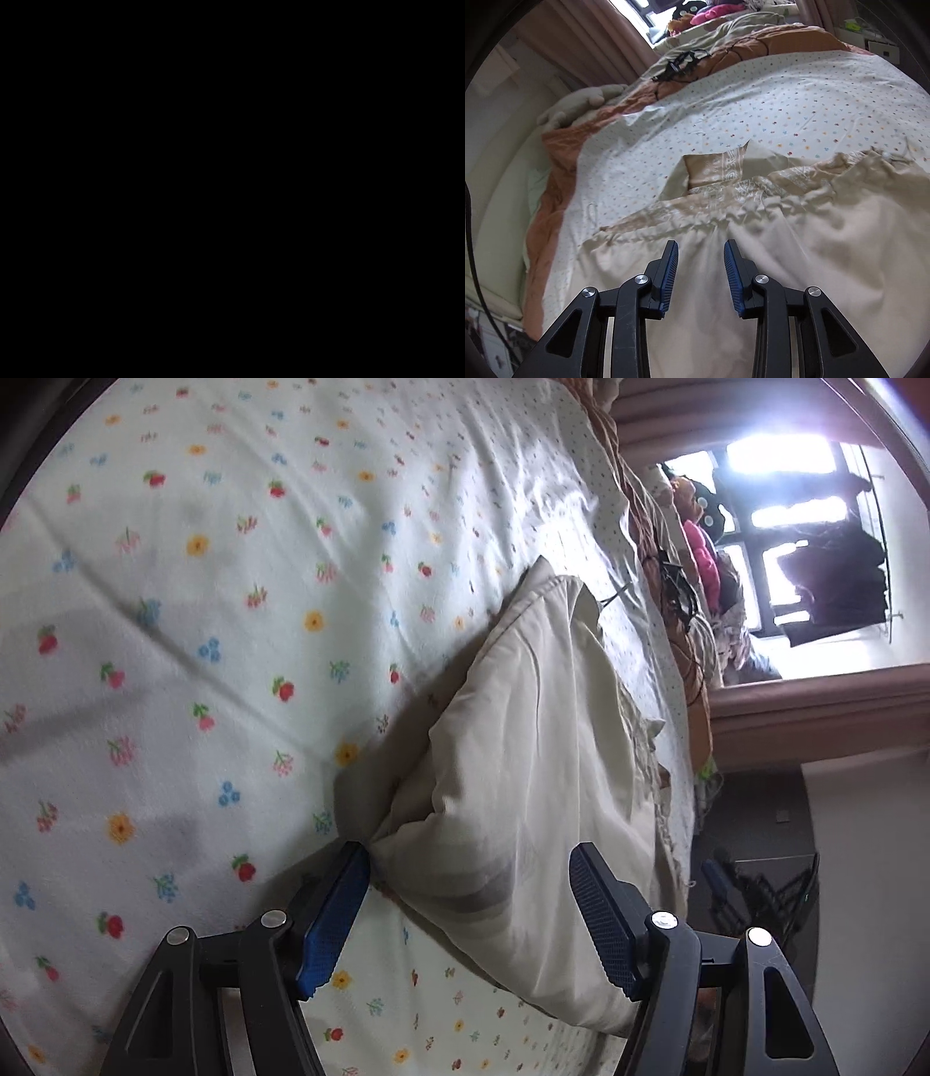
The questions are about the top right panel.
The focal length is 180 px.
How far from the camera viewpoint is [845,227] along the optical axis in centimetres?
14.8

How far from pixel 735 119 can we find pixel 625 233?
1.033 feet

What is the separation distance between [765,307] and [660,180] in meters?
0.313

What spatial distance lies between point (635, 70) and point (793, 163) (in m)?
1.410

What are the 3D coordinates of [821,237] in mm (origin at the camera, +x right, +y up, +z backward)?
(131, -41, -159)

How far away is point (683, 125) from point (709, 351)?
17.79 inches

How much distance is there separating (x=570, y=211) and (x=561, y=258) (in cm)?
18.7

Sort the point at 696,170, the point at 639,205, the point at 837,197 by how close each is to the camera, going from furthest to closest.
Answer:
the point at 639,205, the point at 696,170, the point at 837,197

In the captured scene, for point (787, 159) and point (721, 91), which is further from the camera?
point (721, 91)

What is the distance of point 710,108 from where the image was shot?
15.98 inches

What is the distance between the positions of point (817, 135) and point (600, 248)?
0.437 m

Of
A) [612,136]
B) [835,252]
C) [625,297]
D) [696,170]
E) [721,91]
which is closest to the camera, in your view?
[625,297]

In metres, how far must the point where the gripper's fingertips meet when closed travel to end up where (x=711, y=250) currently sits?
0.093

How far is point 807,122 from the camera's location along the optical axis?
0.246 meters

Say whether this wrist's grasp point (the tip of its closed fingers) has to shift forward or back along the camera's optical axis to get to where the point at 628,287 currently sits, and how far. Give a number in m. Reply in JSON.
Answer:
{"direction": "back", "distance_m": 0.058}

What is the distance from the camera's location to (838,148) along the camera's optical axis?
0.643 feet

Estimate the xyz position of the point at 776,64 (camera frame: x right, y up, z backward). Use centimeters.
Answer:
(22.0, 38.7, -36.7)

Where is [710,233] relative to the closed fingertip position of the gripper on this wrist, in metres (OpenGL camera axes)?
(0.013, -0.006, -0.103)

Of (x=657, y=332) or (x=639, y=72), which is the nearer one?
(x=657, y=332)

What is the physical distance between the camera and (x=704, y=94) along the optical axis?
445 millimetres

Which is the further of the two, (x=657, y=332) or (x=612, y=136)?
(x=612, y=136)

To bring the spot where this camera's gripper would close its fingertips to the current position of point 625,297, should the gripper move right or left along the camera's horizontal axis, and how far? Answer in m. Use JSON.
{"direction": "left", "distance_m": 0.033}

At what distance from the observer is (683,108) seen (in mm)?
450

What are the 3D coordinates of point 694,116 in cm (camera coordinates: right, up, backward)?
(-1.4, 21.4, -42.5)

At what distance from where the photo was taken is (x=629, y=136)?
53.5 cm

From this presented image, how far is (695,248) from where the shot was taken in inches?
9.07

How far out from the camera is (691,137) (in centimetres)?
37.7
